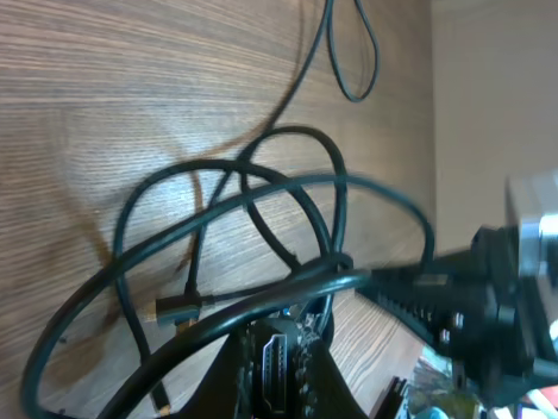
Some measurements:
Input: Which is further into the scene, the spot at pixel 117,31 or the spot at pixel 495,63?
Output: spot at pixel 495,63
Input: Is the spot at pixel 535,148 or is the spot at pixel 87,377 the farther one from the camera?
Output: spot at pixel 535,148
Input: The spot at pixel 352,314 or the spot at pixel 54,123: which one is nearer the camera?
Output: spot at pixel 54,123
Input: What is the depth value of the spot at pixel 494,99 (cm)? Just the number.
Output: 85.2
